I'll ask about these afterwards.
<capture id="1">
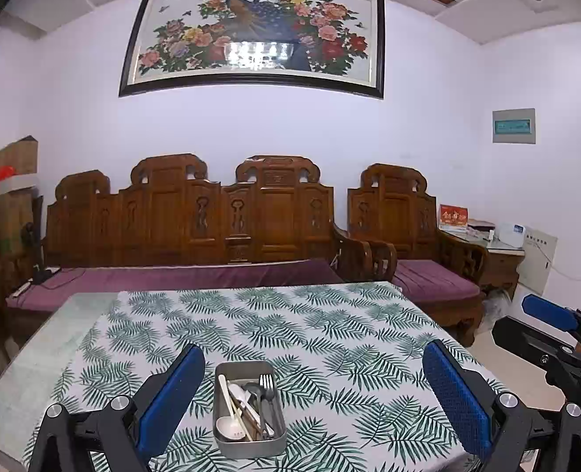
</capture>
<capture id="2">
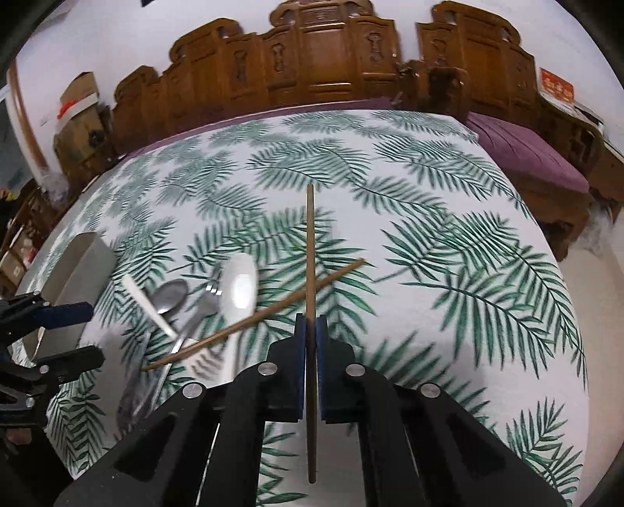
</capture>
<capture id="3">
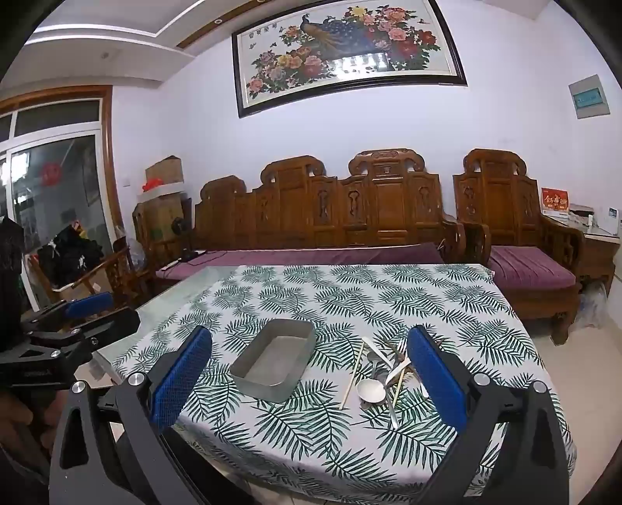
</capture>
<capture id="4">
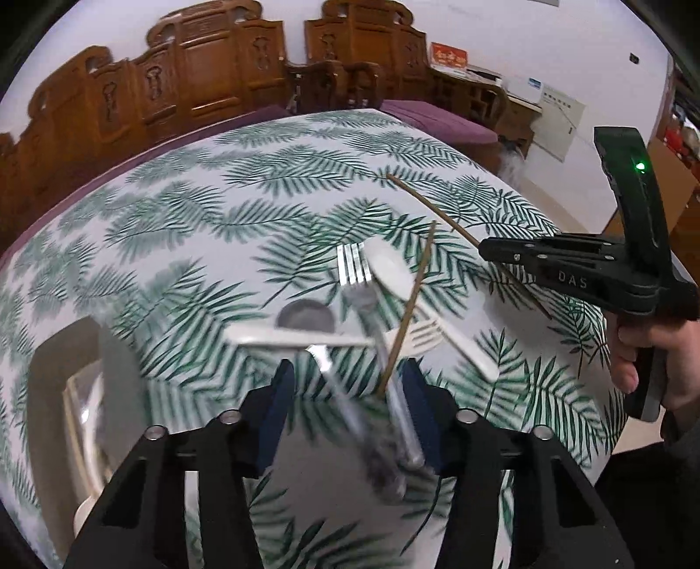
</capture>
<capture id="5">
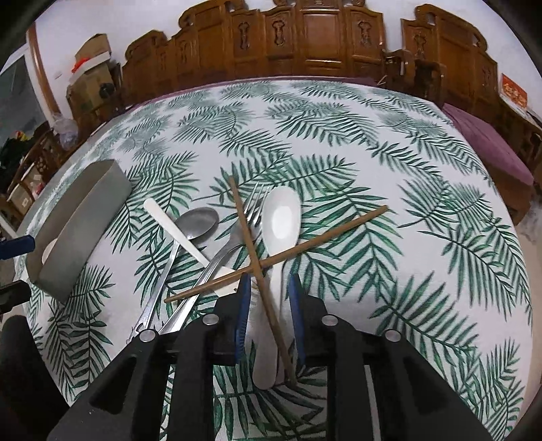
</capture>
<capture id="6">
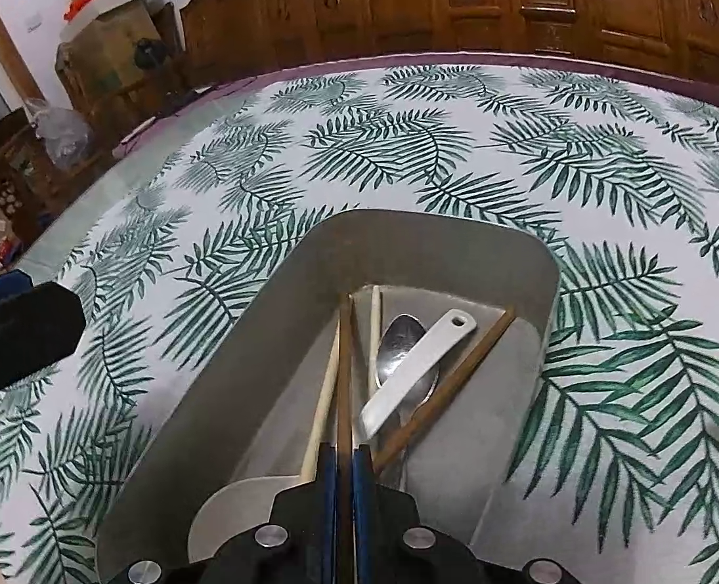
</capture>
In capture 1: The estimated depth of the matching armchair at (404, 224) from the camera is 5.9 ft.
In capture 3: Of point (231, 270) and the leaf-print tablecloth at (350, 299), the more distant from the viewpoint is point (231, 270).
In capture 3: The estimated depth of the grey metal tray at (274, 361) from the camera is 1.7 ft.
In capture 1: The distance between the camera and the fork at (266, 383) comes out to 1.7 ft.
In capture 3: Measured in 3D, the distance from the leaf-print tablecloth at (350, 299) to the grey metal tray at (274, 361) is 1.1 ft.
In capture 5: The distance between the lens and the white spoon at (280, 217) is 0.6 ft.
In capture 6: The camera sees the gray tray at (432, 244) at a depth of 0.7 ft.
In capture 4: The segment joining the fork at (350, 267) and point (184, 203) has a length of 0.8 ft.
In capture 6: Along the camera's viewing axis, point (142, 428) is 0.7 ft out.
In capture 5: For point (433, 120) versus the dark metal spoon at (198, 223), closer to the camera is the dark metal spoon at (198, 223).
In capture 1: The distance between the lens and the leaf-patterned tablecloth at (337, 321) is 2.6 ft.
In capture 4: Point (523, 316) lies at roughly 0.7 ft from the camera.
